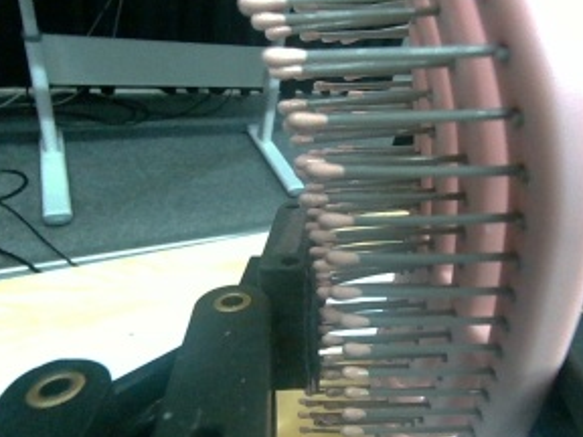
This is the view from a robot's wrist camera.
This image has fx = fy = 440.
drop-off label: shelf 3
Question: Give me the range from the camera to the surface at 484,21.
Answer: 0.049 m.

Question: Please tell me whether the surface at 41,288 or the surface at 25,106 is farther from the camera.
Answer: The surface at 25,106.

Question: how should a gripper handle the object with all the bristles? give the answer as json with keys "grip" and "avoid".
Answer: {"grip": "hold it firmly by the handle or solid body", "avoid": "pressing on or bending the bristles"}

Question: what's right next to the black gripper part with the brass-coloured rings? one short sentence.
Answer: the bristles of a pink hairbrush are right next to it.

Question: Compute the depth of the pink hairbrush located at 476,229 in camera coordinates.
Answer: 0.060 m.

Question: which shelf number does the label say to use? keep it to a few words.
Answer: shelf 3

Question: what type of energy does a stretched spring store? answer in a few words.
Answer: elastic potential energy

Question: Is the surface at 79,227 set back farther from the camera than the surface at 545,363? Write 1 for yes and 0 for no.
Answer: 1

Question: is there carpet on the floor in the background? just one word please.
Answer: yes

